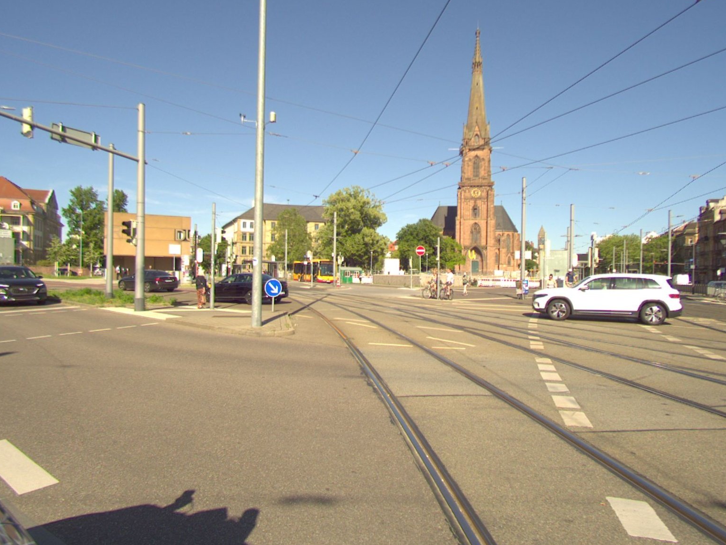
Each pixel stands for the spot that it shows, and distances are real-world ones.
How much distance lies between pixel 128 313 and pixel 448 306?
14.4m

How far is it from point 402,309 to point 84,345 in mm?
13527

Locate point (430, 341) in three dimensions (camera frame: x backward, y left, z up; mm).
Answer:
(-10530, -1506, -1483)

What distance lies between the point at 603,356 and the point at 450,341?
302 cm

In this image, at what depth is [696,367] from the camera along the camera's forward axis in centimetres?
778

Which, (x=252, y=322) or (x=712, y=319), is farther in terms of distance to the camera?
(x=712, y=319)

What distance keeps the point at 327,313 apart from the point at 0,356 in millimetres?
10832

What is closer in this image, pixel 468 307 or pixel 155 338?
pixel 155 338

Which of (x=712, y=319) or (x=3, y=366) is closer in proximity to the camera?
(x=3, y=366)

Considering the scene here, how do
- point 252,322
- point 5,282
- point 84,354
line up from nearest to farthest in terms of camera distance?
point 84,354, point 252,322, point 5,282

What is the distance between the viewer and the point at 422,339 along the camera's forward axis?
1077cm

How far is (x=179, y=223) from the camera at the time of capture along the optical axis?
55709 mm

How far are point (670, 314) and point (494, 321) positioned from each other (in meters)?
5.51

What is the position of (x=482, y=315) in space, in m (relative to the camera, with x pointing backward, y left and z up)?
(-18.04, -4.59, -1.59)

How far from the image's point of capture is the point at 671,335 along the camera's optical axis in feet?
40.2

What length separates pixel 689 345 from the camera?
406 inches

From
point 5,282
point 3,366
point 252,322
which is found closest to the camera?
point 3,366

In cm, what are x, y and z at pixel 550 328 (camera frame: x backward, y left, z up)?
(-1337, -529, -155)

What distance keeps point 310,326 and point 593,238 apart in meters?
28.9

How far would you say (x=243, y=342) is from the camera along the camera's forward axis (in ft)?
32.9

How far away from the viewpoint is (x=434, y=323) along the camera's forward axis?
1466 centimetres

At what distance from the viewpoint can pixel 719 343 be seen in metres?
10.8

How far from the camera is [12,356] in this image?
8687 millimetres
